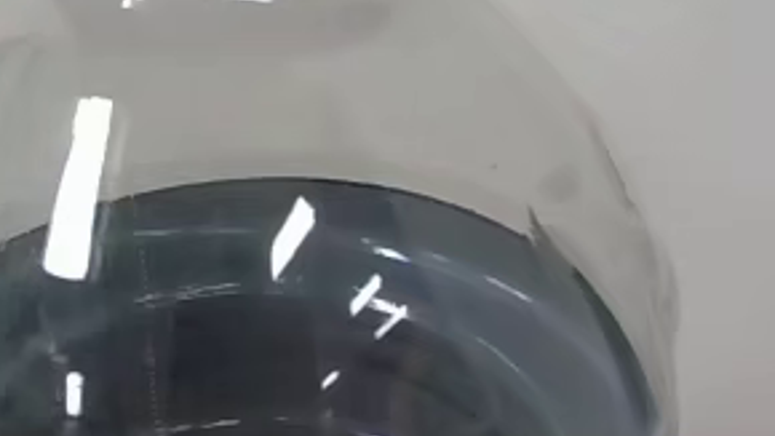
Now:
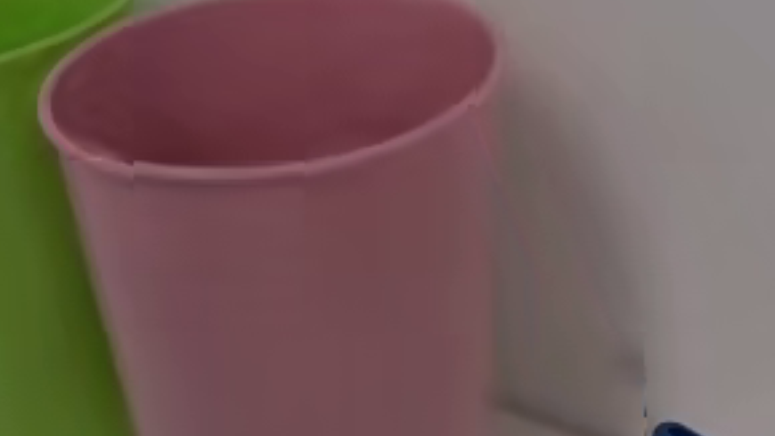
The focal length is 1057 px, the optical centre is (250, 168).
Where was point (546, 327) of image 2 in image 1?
out of view
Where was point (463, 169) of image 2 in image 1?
out of view
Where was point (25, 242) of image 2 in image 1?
out of view
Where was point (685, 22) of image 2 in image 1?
out of view
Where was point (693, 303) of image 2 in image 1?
out of view
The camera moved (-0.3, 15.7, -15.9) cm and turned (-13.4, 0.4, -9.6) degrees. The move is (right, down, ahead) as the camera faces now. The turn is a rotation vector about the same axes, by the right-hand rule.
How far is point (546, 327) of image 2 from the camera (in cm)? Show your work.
Same point in image 1: out of view, so can't triangulate
Estimated depth ≈ 48.0 cm
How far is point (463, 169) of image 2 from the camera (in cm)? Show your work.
Same point in image 1: out of view, so can't triangulate
Estimated depth ≈ 32.5 cm
